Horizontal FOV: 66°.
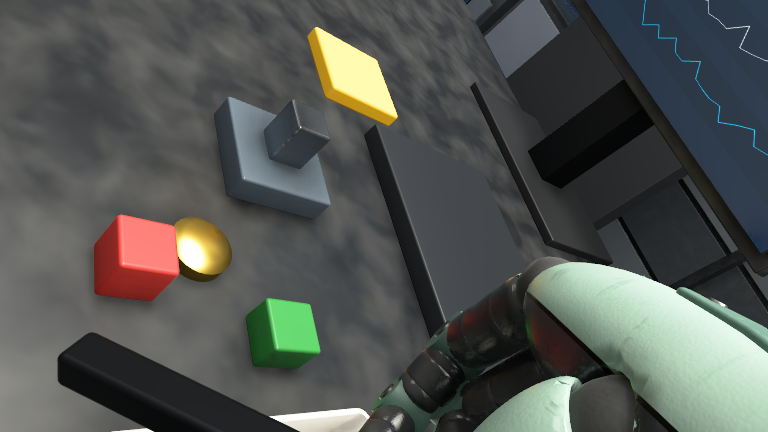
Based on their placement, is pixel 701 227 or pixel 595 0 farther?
pixel 701 227

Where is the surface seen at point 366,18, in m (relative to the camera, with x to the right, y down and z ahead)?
(-0.020, -0.230, 0.694)

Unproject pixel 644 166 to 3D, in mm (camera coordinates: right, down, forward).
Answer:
(530, -101, 1214)

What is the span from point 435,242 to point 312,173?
0.123 meters

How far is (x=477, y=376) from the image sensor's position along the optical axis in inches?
5.78

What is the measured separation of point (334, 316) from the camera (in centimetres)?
37.2

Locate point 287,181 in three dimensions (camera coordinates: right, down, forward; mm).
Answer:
(-62, -22, 382)

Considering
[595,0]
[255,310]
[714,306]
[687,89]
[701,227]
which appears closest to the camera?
[714,306]

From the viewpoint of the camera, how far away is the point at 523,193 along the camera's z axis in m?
0.720

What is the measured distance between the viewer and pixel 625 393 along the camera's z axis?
0.073 metres

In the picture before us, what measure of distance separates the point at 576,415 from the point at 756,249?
0.601 metres

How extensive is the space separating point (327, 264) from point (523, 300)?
0.283m

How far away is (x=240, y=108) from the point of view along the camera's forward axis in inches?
15.38

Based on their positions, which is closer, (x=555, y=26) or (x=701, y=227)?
(x=555, y=26)

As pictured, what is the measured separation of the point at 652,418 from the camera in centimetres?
6.6

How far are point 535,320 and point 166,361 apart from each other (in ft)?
0.726

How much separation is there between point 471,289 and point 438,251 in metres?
0.040

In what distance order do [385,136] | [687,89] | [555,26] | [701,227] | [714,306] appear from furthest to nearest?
[701,227] > [555,26] > [687,89] > [385,136] > [714,306]

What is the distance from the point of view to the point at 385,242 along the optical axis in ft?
1.505

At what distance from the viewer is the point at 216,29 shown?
46.1 cm

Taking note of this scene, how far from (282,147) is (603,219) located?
40.90 inches

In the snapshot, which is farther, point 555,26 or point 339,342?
point 555,26

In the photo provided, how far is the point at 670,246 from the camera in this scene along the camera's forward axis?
2.318 metres
